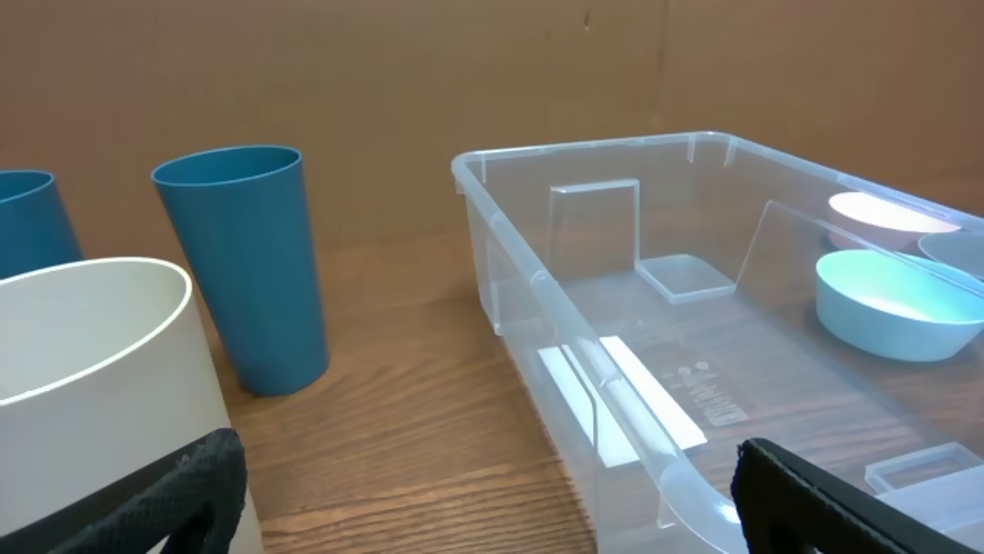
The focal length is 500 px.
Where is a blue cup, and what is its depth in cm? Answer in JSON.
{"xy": [231, 190], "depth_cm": 29.0}
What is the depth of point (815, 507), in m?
0.072
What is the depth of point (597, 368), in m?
0.185
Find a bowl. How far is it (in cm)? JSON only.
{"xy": [894, 310], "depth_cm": 34.3}
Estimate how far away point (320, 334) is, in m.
0.381
